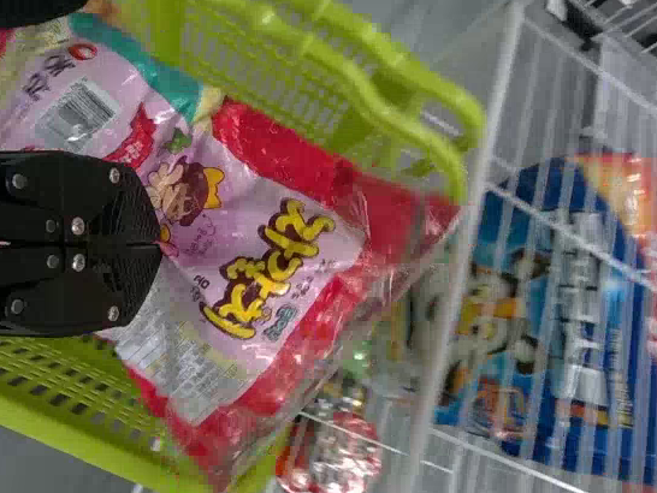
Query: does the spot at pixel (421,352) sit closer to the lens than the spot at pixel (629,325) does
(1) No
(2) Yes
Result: 1
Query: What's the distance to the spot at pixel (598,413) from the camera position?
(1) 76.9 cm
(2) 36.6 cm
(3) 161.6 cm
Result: 2
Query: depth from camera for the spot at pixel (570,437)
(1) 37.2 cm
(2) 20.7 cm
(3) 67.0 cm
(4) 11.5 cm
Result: 1
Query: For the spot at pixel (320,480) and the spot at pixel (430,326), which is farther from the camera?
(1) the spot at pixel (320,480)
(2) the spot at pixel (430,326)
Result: 1
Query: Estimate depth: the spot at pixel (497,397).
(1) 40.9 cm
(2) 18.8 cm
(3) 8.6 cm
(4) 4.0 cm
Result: 1
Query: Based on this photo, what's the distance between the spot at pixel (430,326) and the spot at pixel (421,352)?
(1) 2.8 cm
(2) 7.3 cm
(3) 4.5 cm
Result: 1
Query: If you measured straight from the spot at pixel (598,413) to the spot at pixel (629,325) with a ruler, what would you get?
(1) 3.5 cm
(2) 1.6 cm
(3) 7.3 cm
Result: 3
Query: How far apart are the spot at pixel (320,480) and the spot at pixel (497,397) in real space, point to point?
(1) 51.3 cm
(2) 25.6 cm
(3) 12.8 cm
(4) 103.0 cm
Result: 2
